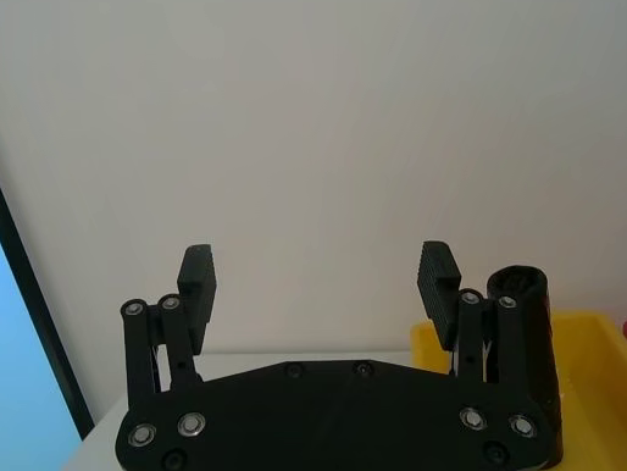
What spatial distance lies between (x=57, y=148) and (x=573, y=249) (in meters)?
0.54

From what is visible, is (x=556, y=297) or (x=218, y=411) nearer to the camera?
(x=218, y=411)

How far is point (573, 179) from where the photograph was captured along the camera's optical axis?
0.45 m

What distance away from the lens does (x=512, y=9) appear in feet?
1.32

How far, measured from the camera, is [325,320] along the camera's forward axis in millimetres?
527

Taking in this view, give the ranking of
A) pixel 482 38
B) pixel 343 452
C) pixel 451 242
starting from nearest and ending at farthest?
1. pixel 343 452
2. pixel 482 38
3. pixel 451 242

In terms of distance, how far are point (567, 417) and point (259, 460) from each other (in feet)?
1.48

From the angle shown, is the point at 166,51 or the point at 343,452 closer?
the point at 343,452

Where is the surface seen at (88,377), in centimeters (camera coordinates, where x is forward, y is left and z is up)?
(62.8, 29.7, -18.7)

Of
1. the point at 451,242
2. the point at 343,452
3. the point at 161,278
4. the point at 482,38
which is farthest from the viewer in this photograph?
the point at 161,278

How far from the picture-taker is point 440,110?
43.9 cm

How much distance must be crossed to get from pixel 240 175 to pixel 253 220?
0.156ft

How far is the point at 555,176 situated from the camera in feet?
1.46

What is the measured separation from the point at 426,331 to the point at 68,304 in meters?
0.42

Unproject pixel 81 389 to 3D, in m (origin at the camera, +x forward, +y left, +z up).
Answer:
(0.679, 0.331, -0.220)

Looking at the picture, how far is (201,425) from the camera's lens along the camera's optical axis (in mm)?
108

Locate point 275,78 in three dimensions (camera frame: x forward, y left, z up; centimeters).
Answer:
(44.6, 3.6, 14.7)

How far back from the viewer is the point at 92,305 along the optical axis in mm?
576

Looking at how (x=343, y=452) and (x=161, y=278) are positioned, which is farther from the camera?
(x=161, y=278)

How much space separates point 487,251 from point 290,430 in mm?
408

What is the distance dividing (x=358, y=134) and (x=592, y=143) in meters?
0.21

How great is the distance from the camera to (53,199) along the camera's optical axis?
0.52m

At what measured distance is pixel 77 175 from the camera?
0.51m
